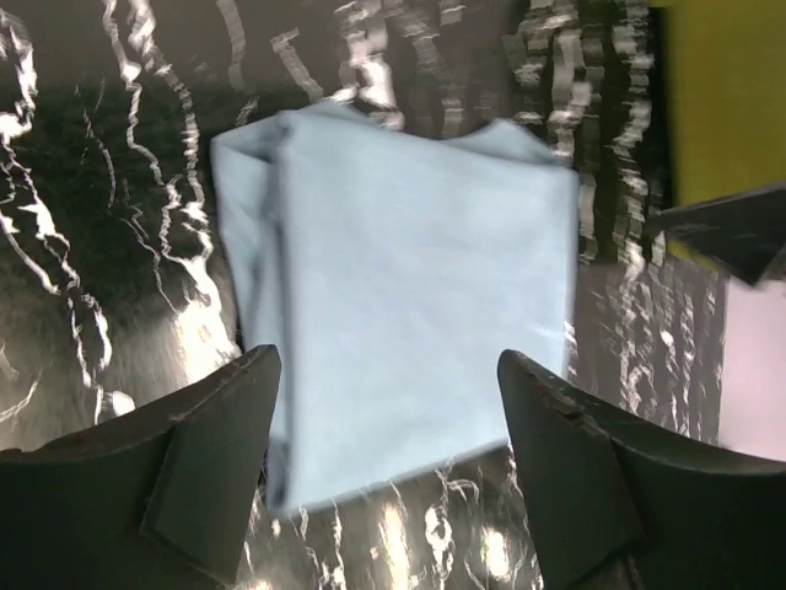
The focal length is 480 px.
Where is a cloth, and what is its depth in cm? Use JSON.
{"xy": [394, 257], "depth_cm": 29.0}
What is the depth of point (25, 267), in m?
0.210
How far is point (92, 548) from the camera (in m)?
0.062
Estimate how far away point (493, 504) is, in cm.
43.0
